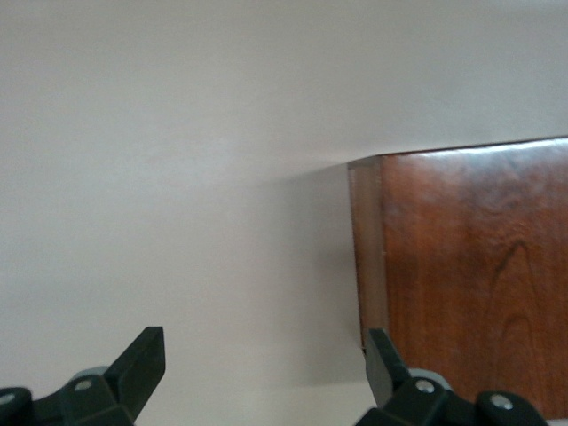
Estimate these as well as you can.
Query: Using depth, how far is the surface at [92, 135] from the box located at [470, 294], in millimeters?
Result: 639
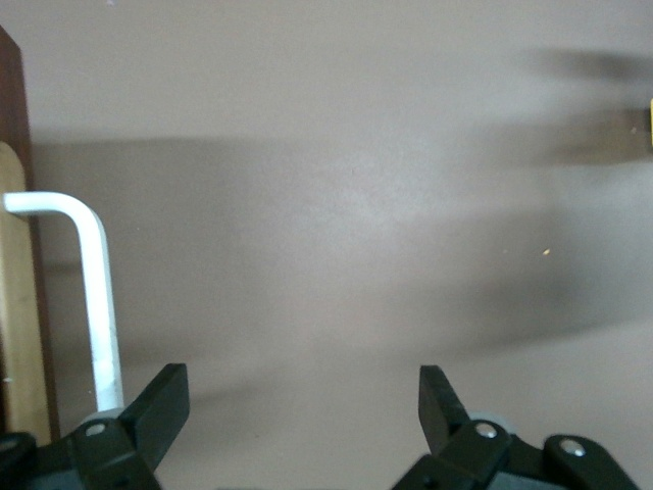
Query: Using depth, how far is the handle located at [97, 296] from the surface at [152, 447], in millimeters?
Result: 64
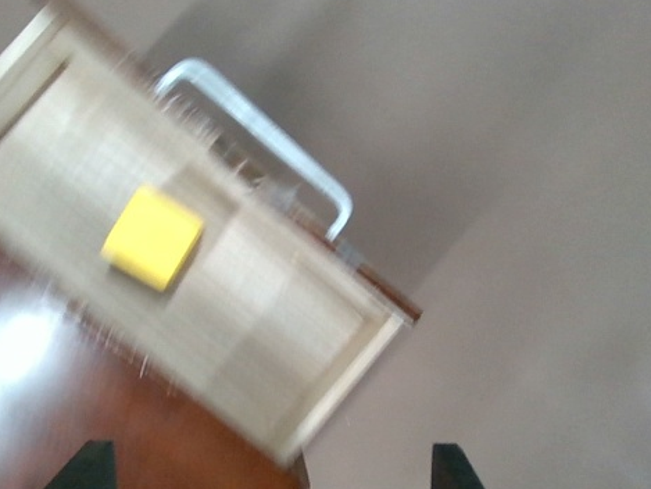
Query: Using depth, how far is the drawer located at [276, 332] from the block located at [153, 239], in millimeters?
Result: 126
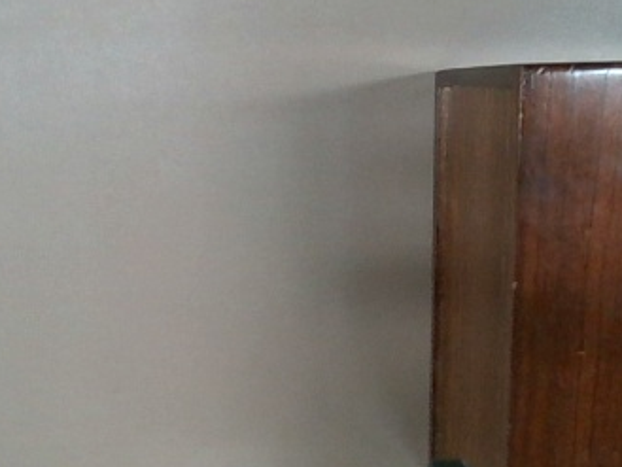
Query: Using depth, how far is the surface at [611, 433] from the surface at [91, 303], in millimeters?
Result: 402
